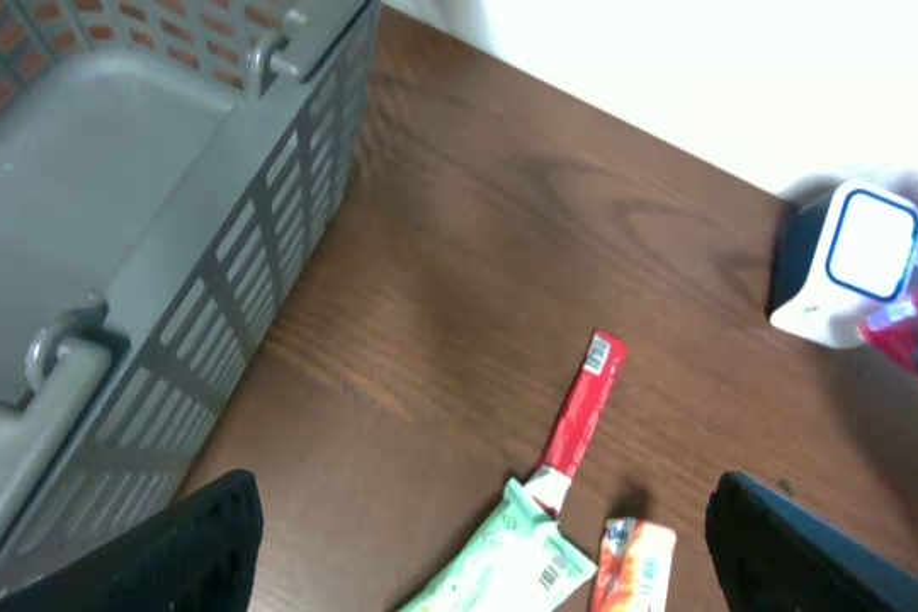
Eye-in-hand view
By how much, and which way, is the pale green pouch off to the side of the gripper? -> right 2.7 cm
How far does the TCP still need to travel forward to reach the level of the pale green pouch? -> 18.3 cm
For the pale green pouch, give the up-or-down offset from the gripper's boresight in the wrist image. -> down 24.7 cm
